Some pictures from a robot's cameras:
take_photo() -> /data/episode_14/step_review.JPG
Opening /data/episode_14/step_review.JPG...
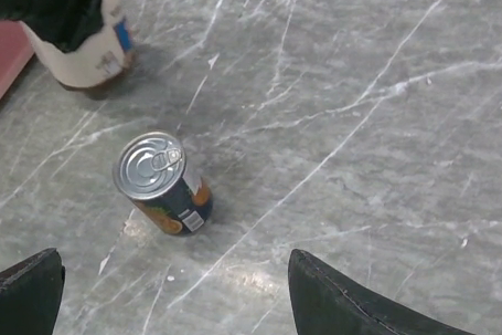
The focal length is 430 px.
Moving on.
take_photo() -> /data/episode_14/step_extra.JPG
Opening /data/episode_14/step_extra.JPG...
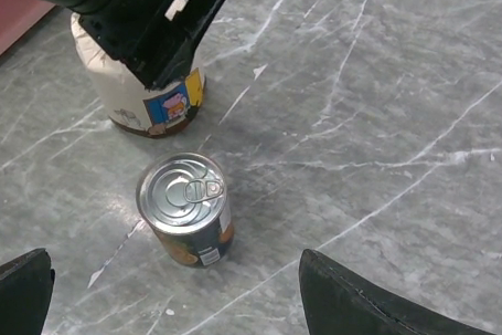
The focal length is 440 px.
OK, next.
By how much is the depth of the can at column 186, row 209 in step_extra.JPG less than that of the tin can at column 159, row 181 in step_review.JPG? 0.059 meters
